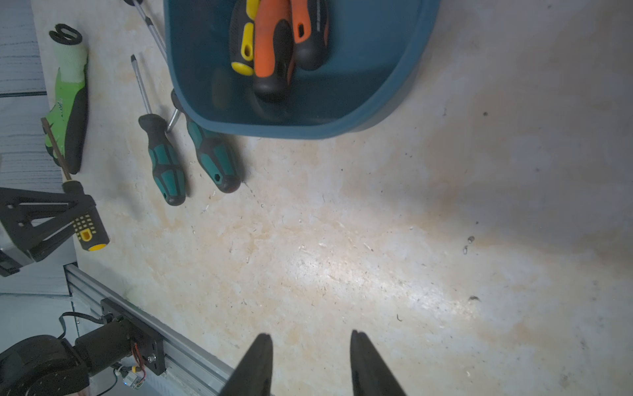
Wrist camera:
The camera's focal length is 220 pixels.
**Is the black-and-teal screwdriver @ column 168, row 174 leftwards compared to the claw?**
yes

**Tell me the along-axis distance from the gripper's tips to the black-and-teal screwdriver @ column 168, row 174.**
0.171 m

